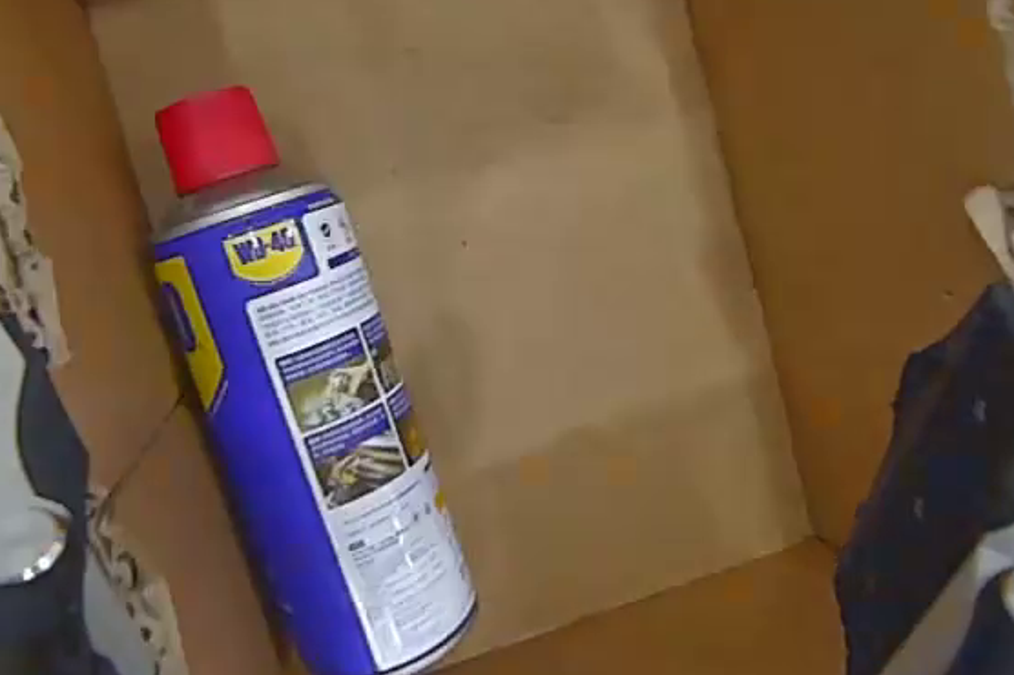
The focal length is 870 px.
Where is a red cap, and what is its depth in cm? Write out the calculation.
Location: (219, 141)
Endpoints: (165, 152), (262, 121)
Apparent size = sqrt((262 - 165)^2 + (152 - 121)^2) = 102 px
Actual size: about 3.1 cm
Distance from the camera = focal length * actual size / apparent size = 870 * 3.1 / 102 = 26.4 cm
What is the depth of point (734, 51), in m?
0.321
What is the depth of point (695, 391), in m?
0.356
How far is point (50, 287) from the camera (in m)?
0.172
